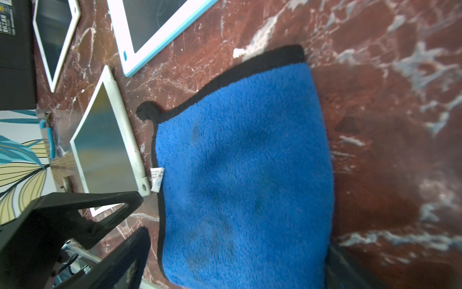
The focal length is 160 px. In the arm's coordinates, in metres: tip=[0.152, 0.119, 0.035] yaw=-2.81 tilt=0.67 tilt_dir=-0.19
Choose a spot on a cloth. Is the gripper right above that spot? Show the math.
Cloth: pixel (244, 175)
Going straight down, the gripper lands at: (238, 223)
Error right in the image ≈ 0.002 m
Error up in the image ≈ 0.029 m
Image right, in the arm's axes = (cos(yaw), sin(yaw)) = (cos(-2.81), sin(-2.81)) = (-0.946, -0.326)
Image up, in the arm's axes = (-sin(yaw), cos(yaw)) = (0.326, -0.946)
Move = error right · image right + error up · image up = 0.002 · (-0.946, -0.326) + 0.029 · (0.326, -0.946) = (0.008, -0.028) m
Goal = tip + move = (0.152, 0.119) + (0.008, -0.028) = (0.160, 0.091) m
Length of the move = √(0.008² + (-0.028)²) = 0.029 m
Lined up (within 0.02 m)? 0.029 ≥ 0.02, so no
